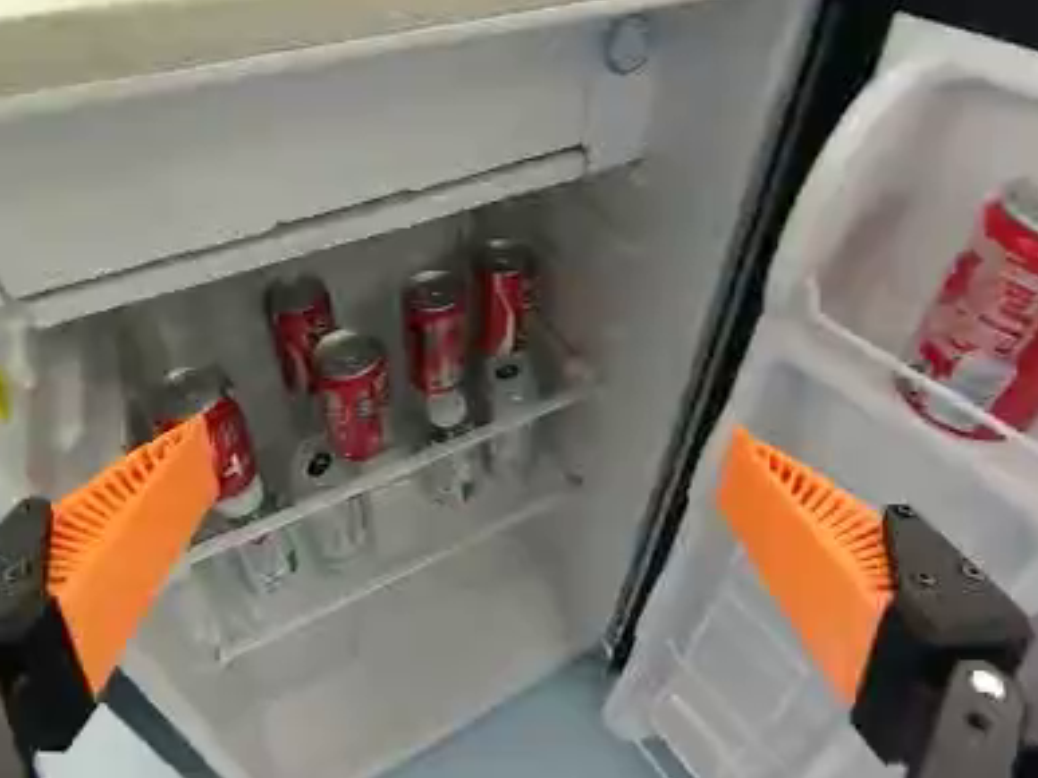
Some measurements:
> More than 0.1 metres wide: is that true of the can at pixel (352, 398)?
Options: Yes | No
No
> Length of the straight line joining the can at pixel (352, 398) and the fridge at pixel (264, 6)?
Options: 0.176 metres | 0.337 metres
0.337 metres
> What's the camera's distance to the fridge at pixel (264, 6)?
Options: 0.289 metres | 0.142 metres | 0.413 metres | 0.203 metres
0.203 metres
